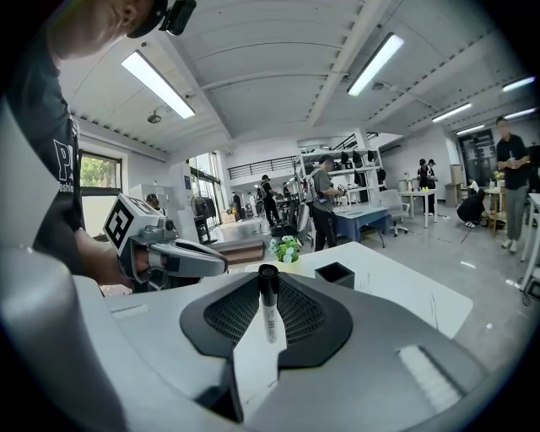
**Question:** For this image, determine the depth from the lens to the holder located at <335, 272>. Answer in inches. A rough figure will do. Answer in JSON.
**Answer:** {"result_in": 15}

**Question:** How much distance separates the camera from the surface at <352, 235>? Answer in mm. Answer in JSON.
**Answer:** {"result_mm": 1659}

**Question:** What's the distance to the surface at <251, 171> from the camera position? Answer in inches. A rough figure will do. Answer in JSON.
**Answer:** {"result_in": 181}

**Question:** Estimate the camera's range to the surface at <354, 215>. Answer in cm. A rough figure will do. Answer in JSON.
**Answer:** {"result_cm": 170}

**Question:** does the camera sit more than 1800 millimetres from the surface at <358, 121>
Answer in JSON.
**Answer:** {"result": true}

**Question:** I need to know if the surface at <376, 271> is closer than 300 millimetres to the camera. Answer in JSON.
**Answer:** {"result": false}

